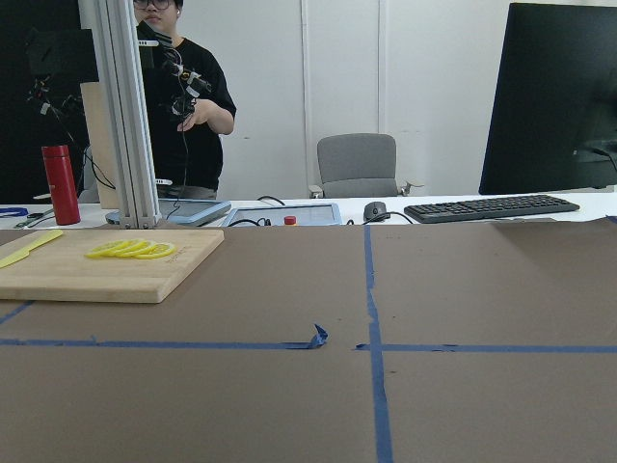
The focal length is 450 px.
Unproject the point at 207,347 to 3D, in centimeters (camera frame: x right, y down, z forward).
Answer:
(-9.4, 10.8, 40.9)

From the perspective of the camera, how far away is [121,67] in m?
0.708

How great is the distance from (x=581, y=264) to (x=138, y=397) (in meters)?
0.535

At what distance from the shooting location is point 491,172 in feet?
2.618

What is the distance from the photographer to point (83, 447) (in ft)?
0.968

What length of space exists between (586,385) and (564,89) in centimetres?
59.8

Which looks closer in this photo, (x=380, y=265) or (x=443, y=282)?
(x=443, y=282)

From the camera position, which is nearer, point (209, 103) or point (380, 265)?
point (380, 265)

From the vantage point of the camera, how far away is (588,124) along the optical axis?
0.798 metres

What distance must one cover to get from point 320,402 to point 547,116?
681mm

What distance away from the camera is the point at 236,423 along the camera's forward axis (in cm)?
31.1

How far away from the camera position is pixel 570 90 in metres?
0.763

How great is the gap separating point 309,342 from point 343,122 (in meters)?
2.314

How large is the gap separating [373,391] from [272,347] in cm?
10.6

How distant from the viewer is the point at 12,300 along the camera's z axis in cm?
52.8

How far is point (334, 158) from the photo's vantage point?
2422 millimetres

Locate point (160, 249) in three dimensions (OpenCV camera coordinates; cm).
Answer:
(-20.9, 2.7, 62.6)

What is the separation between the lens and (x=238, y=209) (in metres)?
1.232

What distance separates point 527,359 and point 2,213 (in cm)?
160.5

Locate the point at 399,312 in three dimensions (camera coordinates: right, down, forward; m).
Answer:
(0.093, 0.085, 0.462)

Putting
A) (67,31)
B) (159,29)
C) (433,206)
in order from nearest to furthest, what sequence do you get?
1. (433,206)
2. (67,31)
3. (159,29)

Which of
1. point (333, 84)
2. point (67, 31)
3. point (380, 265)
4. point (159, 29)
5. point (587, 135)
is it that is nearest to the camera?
point (380, 265)
